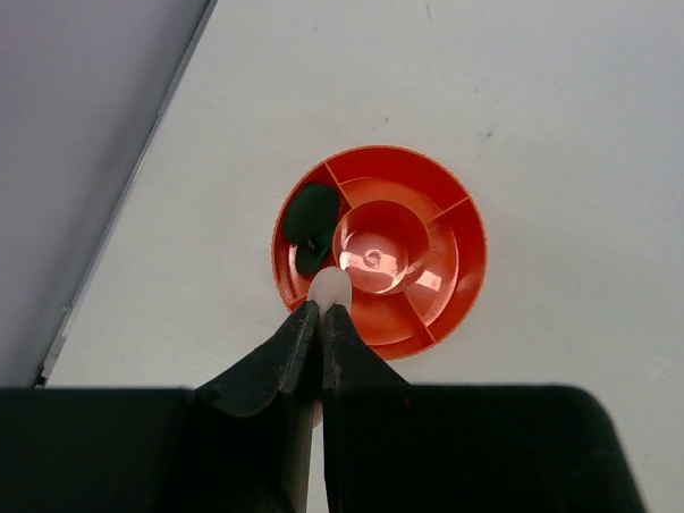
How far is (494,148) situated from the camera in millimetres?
404

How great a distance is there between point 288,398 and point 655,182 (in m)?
0.447

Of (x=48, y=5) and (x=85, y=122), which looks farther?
(x=85, y=122)

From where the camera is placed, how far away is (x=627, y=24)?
0.414 m

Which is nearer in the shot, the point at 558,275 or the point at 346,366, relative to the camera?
the point at 346,366

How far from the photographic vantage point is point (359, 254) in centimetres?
30.5

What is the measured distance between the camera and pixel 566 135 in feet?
1.326

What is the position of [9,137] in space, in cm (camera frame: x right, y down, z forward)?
(-24.1, -8.6, 31.7)

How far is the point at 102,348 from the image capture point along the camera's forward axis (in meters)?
0.391

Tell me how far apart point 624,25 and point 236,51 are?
1.199 feet

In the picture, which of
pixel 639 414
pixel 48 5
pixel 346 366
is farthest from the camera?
pixel 639 414

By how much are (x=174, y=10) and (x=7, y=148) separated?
20.7 cm

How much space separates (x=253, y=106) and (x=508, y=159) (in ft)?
0.785

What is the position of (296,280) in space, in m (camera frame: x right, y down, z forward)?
(-0.032, 0.017, 0.311)

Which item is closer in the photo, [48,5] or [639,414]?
[48,5]

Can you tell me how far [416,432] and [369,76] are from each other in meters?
0.422

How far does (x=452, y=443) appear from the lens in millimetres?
31

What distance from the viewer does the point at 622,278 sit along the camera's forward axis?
39.0cm

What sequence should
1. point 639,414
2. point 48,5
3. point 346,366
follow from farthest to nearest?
point 639,414 > point 48,5 > point 346,366

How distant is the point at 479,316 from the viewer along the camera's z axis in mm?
388

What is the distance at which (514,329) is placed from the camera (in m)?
0.387

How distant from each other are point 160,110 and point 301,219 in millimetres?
220

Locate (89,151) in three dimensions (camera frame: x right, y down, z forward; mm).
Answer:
(-228, -95, 397)
